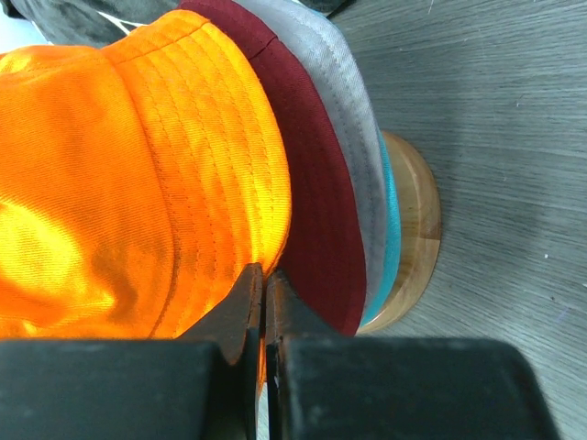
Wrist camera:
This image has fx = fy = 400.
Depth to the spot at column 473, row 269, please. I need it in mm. 231
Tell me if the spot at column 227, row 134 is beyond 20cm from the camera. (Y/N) N
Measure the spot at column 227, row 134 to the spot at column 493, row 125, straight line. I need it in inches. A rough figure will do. 7
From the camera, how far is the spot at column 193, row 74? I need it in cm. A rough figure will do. 13
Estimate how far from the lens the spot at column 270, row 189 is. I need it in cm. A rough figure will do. 13
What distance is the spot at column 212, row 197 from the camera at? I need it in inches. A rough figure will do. 5
